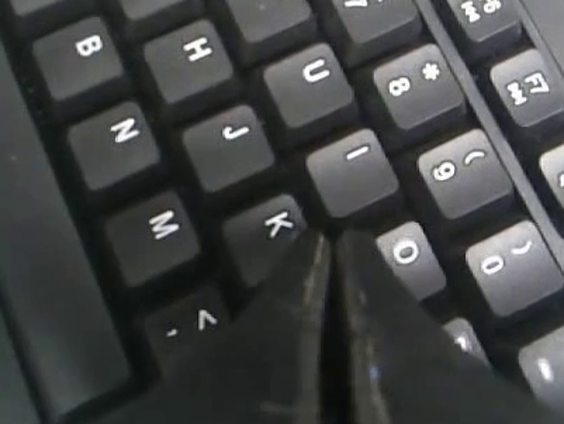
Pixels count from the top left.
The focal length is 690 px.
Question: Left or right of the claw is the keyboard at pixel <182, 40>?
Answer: left

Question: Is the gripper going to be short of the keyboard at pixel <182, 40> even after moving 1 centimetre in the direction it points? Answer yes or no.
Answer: yes

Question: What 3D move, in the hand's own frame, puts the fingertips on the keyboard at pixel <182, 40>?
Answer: 29 mm to the left; 42 mm up; 31 mm forward

